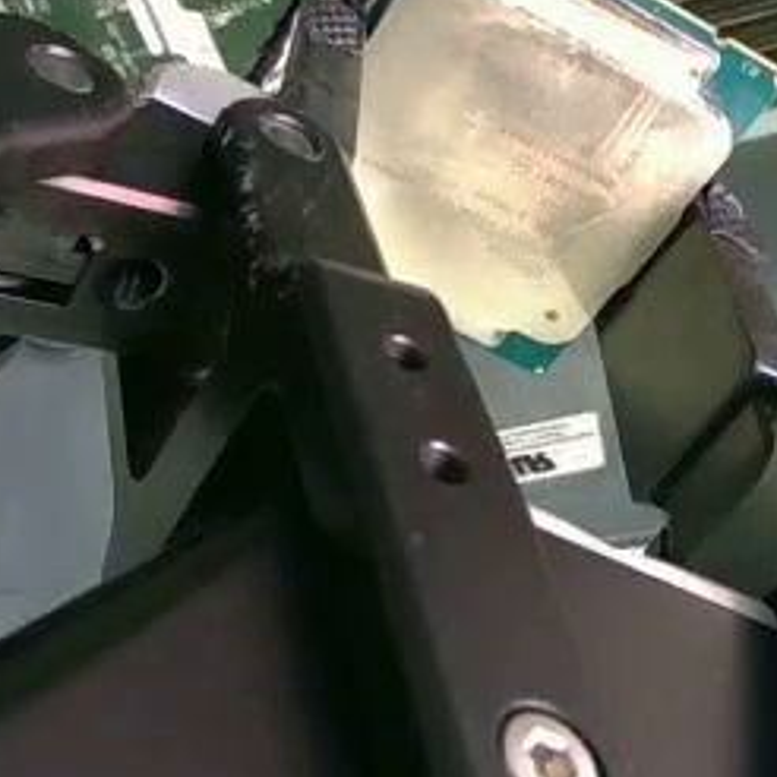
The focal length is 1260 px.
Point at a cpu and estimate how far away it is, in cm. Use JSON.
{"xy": [541, 146], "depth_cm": 14.2}
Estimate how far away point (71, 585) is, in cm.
26.1
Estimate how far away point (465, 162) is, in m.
0.144
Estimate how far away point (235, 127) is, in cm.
11.1
